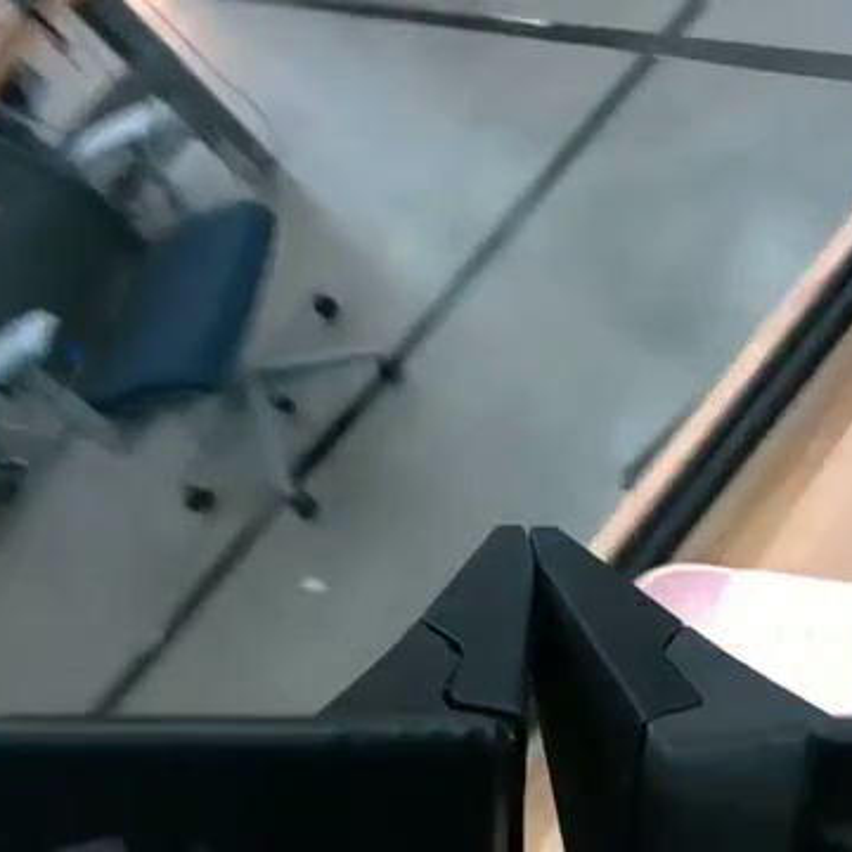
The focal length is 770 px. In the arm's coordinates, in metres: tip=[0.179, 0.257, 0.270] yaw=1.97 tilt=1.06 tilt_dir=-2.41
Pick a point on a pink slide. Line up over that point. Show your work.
Pink slide: at (850, 642)
Spot straight below the gripper: (847, 828)
Error right in the picture ≈ 0.024 m
Error up in the picture ≈ 0.055 m
Picture right, in the arm's axes = (cos(yaw), sin(yaw)) = (cos(1.97), sin(1.97)) = (-0.389, 0.921)
Picture up, in the arm's axes = (-sin(yaw), cos(yaw)) = (-0.921, -0.389)
Move = error right × picture right + error up × picture up = 0.024 × (-0.389, 0.921) + 0.055 × (-0.921, -0.389) = (-0.060, 0.001) m
New position = tip + move = (0.179, 0.257) + (-0.060, 0.001) = (0.119, 0.258) m
Length of the move = √((-0.060)² + 0.001²) = 0.060 m
Already lined up (within 0.02 m)? 0.060 ≥ 0.02, so no
